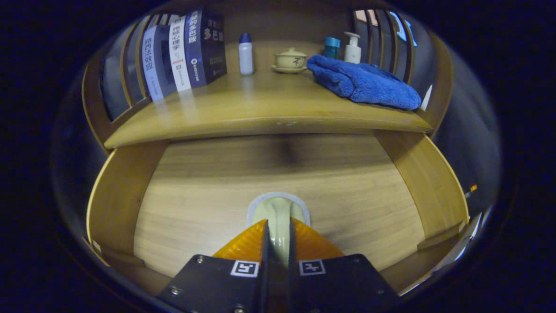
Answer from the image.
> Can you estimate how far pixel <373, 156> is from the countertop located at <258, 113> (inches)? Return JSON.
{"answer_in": 10.6}
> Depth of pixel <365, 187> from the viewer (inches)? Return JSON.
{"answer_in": 8.9}
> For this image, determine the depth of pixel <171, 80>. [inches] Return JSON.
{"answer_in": 9.1}
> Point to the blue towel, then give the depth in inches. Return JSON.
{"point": [366, 83], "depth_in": 6.0}
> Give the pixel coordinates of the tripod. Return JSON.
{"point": null}
